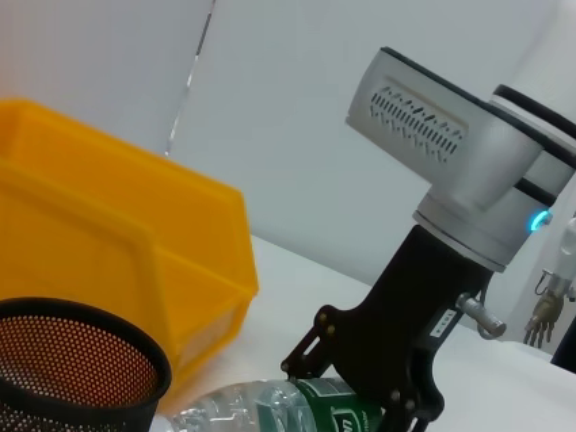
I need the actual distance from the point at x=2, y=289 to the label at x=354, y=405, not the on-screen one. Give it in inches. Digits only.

8.4

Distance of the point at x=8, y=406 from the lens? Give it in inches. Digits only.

11.4

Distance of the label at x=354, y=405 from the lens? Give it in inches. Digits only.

17.5

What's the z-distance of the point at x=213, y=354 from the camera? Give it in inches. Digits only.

21.3

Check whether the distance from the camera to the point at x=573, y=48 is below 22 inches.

yes

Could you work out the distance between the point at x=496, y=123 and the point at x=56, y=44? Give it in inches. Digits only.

13.8

